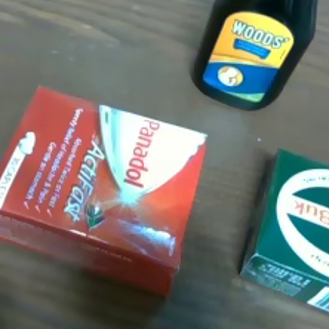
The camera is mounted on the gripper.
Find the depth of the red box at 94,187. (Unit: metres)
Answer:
Roughly 0.205 metres.
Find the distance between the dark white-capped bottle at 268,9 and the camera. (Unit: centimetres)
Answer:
The camera is 23.6 centimetres from the dark white-capped bottle at 268,9.
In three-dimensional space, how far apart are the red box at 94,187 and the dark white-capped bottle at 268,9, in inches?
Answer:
Roughly 4.7 inches in a straight line.
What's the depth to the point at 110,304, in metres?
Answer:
0.210 metres from the camera.
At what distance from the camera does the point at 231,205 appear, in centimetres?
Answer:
I'd say 25.2 centimetres.
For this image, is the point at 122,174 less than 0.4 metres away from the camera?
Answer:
Yes
